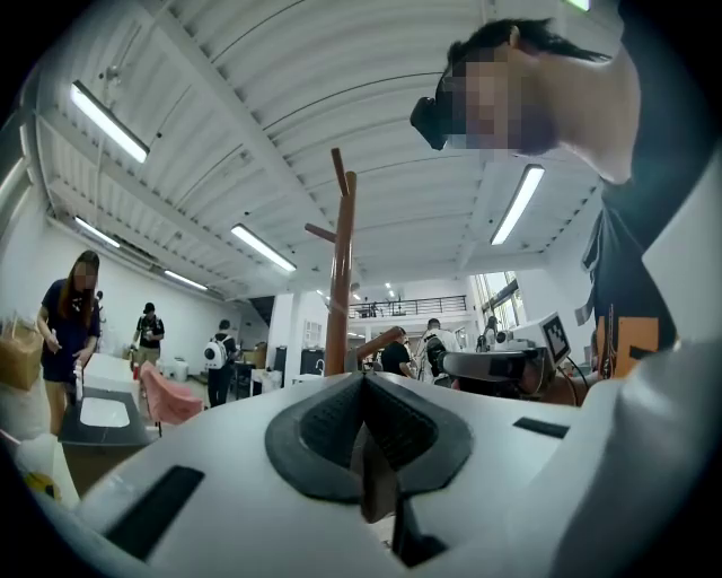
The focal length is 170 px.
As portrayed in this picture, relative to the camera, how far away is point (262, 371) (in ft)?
9.475

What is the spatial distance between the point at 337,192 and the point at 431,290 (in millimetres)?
3029

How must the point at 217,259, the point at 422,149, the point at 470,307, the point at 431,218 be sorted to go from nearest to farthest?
the point at 422,149 → the point at 431,218 → the point at 217,259 → the point at 470,307

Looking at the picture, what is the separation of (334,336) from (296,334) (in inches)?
145.69

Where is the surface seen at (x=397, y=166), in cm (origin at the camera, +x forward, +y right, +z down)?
(144.3, 34.5, -116.8)

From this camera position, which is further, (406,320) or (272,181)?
(406,320)

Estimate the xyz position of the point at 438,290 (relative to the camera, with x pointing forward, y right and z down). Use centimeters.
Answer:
(380.5, 178.6, 10.2)

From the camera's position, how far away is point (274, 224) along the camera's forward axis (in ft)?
7.338

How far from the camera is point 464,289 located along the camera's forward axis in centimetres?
373.4

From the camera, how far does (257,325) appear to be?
4358mm

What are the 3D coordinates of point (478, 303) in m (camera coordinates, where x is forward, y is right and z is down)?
(3.558, 2.751, 0.396)

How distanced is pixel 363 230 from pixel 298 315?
2.399 meters

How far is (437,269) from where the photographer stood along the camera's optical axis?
10.533 ft

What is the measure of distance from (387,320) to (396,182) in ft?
9.589

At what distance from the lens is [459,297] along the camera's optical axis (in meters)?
3.688

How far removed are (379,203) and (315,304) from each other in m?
2.945

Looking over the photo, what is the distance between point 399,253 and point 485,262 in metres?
1.724

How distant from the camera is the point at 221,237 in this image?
96.05 inches

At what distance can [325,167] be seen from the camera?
146.6 cm

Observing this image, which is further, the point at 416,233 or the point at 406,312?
the point at 406,312

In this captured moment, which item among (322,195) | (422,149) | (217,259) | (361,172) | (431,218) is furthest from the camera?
(217,259)

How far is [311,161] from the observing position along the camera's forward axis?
1397 millimetres

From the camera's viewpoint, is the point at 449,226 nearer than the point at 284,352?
Yes
